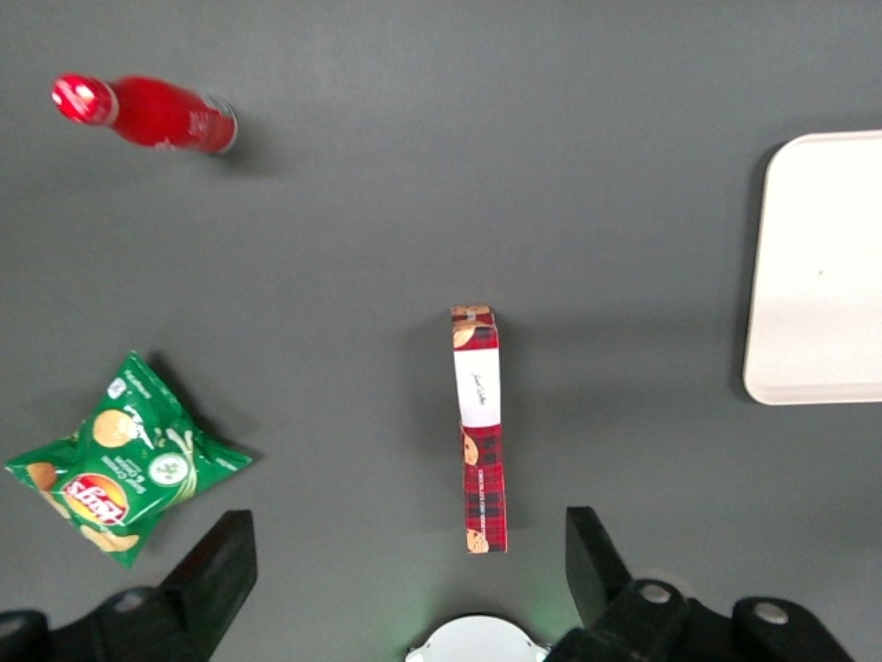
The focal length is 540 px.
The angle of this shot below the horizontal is 73 degrees.
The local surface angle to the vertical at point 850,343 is 90 degrees.
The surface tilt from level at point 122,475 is 11 degrees.
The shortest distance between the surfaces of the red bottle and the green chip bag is 22.1 cm.
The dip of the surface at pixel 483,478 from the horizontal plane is 4 degrees.
